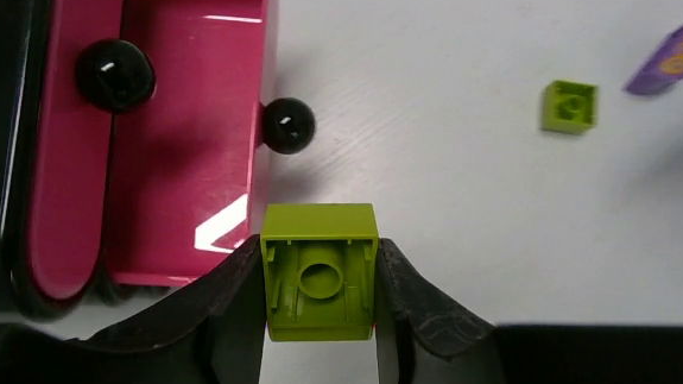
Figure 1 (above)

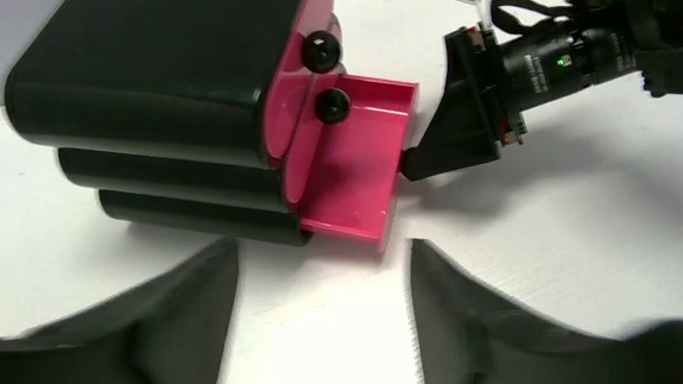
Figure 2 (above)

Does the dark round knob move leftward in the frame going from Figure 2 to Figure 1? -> yes
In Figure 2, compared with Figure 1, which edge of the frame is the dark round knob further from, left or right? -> left
